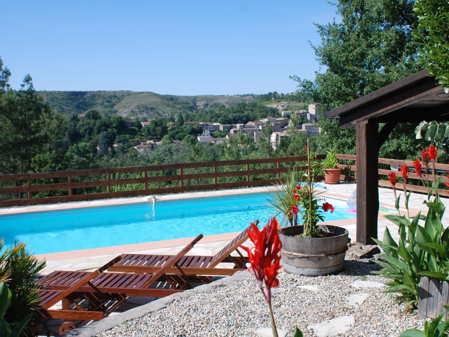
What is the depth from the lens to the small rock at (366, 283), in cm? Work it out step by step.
Edge pixels: (351, 284), (384, 285)
Physical size across the view: about 29.9 cm
Size in pixels = sqrt((384 - 351)^2 + (285 - 284)^2) = 33 px
Focal length: about 390 px
Distance = focal length * physical size / size in pixels = 390 * 29.9 / 33 = 353.4 cm
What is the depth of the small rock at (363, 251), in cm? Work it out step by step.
Edge pixels: (347, 249), (379, 252)
Physical size across the view: about 37.7 cm
Size in pixels = sqrt((379 - 347)^2 + (252 - 249)^2) = 32 px
Distance = focal length * physical size / size in pixels = 390 * 37.7 / 32 = 459.5 cm
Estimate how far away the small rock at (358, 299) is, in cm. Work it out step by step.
Edge pixels: (345, 299), (368, 296)
Physical size across the view: about 19.5 cm
Size in pixels = sqrt((368 - 345)^2 + (299 - 296)^2) = 23 px
Distance = focal length * physical size / size in pixels = 390 * 19.5 / 23 = 330.7 cm
